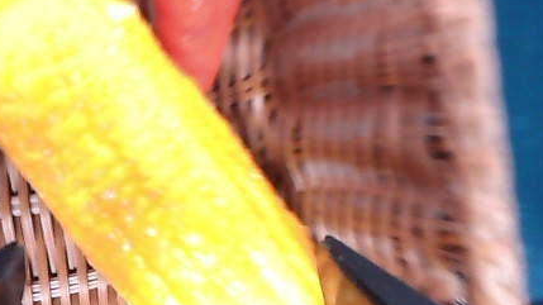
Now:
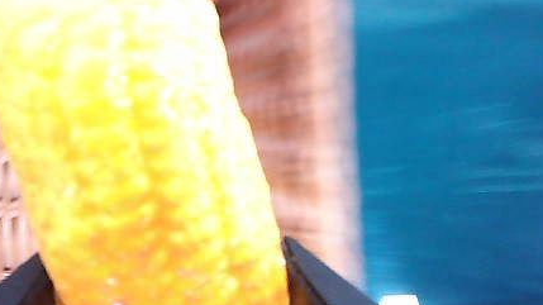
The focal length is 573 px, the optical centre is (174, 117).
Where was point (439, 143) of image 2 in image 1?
out of view
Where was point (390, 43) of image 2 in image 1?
out of view
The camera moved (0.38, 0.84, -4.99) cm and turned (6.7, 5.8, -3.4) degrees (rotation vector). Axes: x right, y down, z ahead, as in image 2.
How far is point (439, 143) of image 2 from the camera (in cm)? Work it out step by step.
Match in image 1: out of view, so can't triangulate
Estimated depth ≈ 27.0 cm
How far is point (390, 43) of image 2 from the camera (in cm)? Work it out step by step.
Match in image 1: out of view, so can't triangulate
Estimated depth ≈ 26.5 cm
